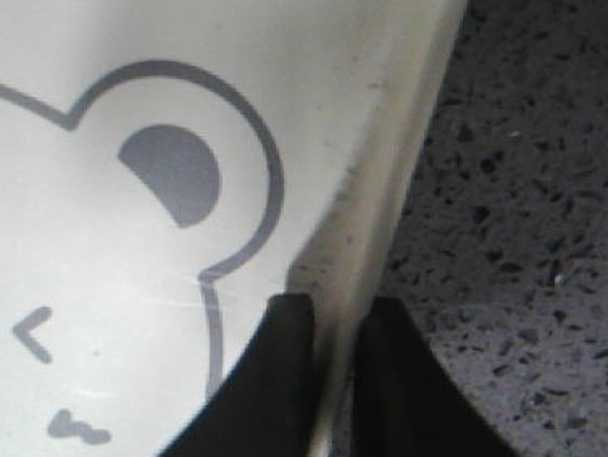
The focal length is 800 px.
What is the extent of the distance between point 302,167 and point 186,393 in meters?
0.04

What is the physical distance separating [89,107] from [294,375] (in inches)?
2.13

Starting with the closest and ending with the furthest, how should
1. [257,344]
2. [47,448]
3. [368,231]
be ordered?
[257,344] → [368,231] → [47,448]

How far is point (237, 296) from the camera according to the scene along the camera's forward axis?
0.427ft

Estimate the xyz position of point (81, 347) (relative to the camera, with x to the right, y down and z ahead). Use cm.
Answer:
(-3.6, 1.9, 13.7)

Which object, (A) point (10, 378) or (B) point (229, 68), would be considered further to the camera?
(A) point (10, 378)

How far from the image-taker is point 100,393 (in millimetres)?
140

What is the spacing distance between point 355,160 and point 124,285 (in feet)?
0.14

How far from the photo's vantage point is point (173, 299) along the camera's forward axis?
0.433 ft

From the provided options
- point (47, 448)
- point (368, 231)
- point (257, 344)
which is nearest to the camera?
point (257, 344)

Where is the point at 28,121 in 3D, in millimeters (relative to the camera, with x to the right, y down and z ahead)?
(-42, -16, 124)

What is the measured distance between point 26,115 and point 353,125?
0.163 ft

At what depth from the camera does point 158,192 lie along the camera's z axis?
0.12m

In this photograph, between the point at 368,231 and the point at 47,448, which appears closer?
the point at 368,231

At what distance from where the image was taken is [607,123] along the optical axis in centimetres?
12.0

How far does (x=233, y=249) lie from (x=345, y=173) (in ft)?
0.07

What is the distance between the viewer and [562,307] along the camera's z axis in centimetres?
13.1

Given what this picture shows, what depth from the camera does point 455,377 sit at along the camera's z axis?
0.14 meters

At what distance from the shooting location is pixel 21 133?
0.12 meters

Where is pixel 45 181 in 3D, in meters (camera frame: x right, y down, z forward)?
(-0.040, -0.007, 0.127)

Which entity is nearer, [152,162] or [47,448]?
[152,162]

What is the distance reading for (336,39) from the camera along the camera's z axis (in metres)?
0.11

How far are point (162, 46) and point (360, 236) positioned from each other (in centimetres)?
4.1
